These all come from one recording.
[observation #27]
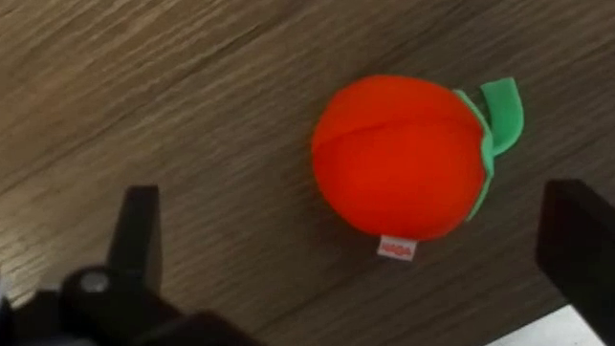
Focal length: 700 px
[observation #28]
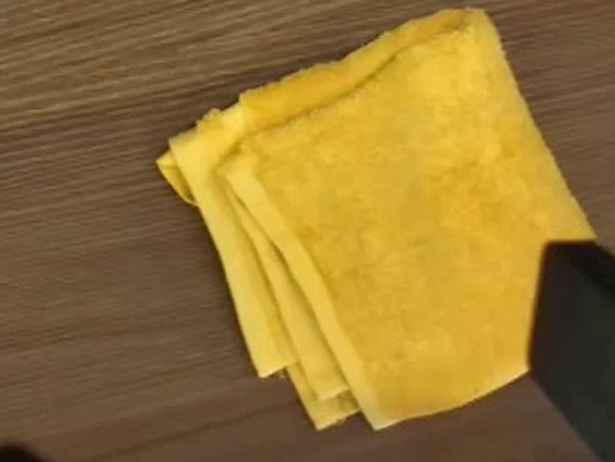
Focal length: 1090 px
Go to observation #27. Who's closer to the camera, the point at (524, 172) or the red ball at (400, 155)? In the depth comparison of the point at (524, 172) and the red ball at (400, 155), the closer one is the red ball at (400, 155).
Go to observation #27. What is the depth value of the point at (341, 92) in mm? The distance between the lens and the point at (341, 92) is 232 millimetres.
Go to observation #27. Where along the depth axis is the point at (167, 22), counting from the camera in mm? The point at (167, 22) sits 236 millimetres from the camera.
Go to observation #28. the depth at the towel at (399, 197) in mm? The towel at (399, 197) is at a depth of 582 millimetres.
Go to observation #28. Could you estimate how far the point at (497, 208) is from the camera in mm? The z-distance from the camera to the point at (497, 208) is 594 millimetres.
